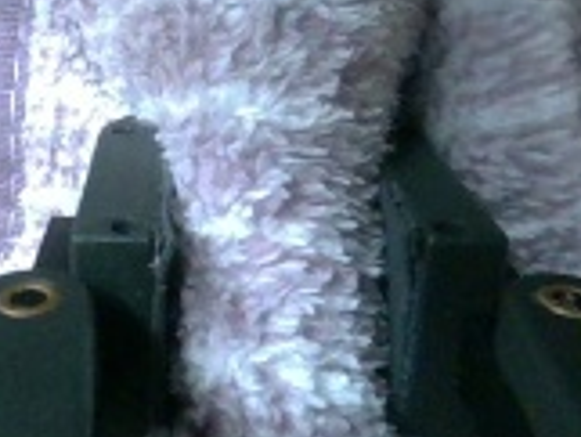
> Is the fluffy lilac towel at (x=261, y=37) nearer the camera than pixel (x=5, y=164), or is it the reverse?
the fluffy lilac towel at (x=261, y=37)
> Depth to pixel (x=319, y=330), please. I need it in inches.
roughly 3.3 in
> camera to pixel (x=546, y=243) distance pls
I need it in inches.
roughly 4.0 in
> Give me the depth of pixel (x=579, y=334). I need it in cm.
roughly 7.2 cm
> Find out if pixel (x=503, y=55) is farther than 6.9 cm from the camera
yes
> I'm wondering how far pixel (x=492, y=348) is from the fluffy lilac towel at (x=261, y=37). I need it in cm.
roughly 4.1 cm
